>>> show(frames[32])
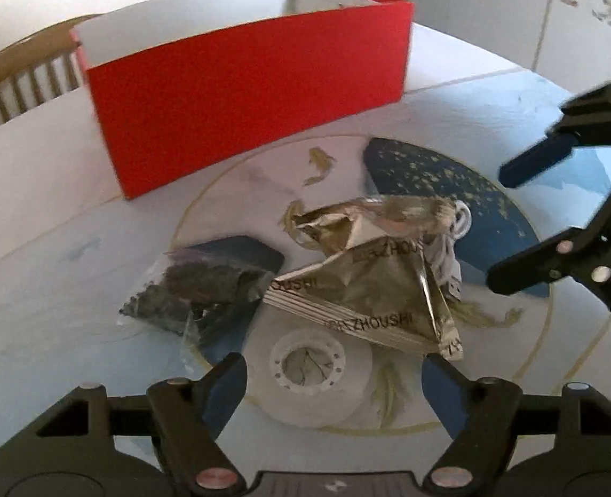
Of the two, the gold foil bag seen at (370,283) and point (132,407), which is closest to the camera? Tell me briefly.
Point (132,407) is closest.

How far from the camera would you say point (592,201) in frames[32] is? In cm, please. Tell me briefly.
Looks like 27.9 cm.

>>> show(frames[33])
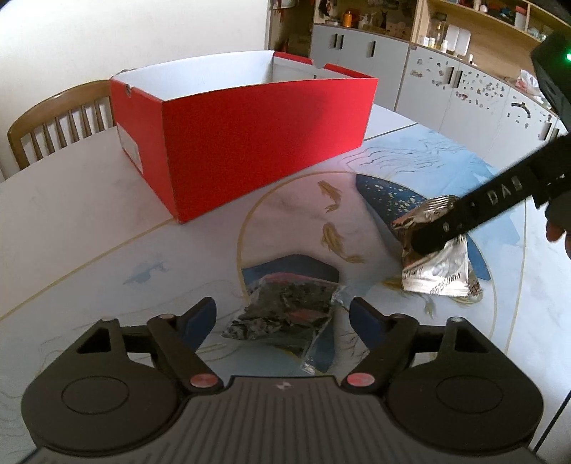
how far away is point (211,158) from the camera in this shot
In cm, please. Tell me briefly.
That's 20.0 cm.

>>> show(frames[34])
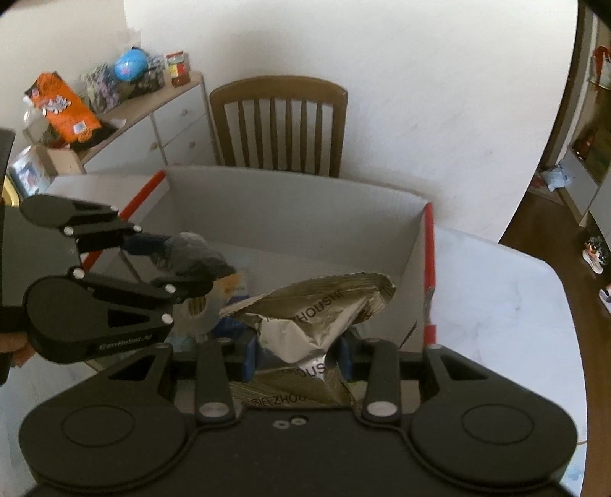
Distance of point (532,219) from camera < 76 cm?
No.

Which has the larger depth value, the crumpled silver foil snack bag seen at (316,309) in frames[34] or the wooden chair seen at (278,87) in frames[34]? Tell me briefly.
The wooden chair is the farther one.

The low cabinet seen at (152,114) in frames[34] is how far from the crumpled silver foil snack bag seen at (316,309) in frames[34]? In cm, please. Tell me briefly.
It's about 88.8 cm.

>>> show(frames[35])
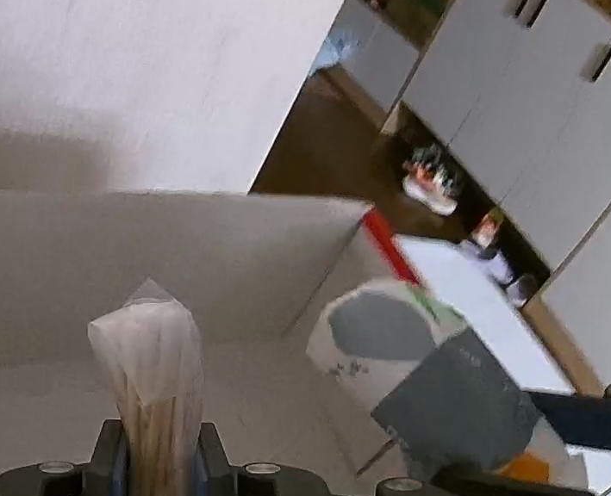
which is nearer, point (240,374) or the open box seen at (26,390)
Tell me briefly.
Pretty sure it's the open box seen at (26,390).

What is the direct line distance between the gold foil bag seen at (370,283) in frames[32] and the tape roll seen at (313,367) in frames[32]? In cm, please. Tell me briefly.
roughly 5.0 cm

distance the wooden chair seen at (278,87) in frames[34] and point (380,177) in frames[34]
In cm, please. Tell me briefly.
50.8 cm or so.

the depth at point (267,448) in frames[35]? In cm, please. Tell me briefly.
I'd say 33.9 cm.

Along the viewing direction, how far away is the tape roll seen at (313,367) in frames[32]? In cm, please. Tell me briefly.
Close to 18.9 cm.

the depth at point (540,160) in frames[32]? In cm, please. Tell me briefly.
21.4 cm or so.

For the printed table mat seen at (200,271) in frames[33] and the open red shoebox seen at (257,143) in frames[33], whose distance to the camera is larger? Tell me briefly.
The open red shoebox is farther.

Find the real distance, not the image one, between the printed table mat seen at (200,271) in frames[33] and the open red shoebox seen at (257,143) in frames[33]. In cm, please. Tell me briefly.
They're about 12.0 cm apart.

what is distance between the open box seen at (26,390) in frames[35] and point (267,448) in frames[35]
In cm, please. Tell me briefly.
13.2 cm or so.

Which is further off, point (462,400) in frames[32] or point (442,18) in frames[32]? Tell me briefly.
Point (442,18) in frames[32] is further.

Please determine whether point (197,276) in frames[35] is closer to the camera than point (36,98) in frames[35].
Yes.

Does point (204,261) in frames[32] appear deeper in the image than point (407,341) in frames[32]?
Yes.

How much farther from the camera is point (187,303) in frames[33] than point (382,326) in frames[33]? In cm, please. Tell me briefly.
Roughly 7.1 cm farther from the camera.

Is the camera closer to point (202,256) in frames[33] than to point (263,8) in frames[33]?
Yes.

